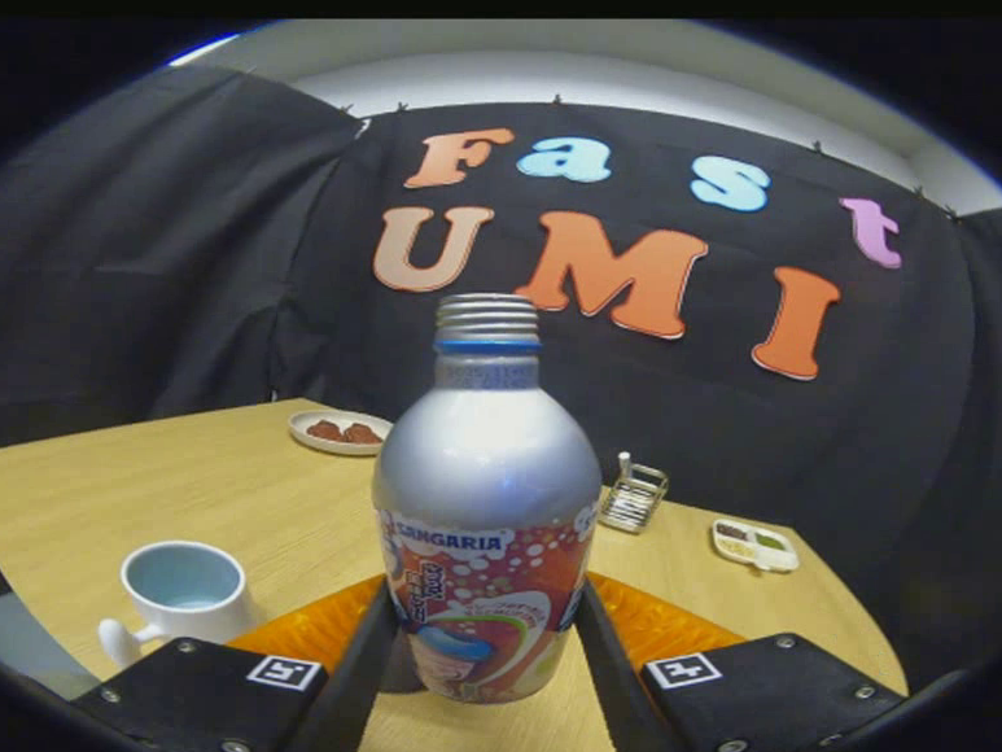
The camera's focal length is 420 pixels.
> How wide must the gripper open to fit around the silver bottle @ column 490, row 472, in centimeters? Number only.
6.3
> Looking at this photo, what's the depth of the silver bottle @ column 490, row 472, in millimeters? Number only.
101
